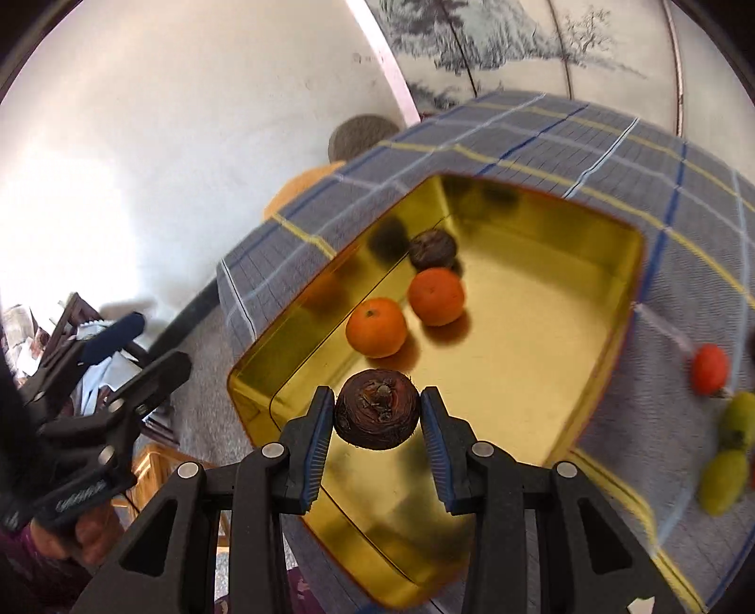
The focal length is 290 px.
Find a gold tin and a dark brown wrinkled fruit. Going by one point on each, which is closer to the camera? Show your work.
Gold tin: pixel (326, 293), depth ~ 20.8 cm
Dark brown wrinkled fruit: pixel (378, 409), depth ~ 10.4 cm
Depths: 10.4 < 20.8
Closer to the camera: dark brown wrinkled fruit
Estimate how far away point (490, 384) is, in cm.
15.6
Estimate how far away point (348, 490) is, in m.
0.150
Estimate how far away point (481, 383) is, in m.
0.159
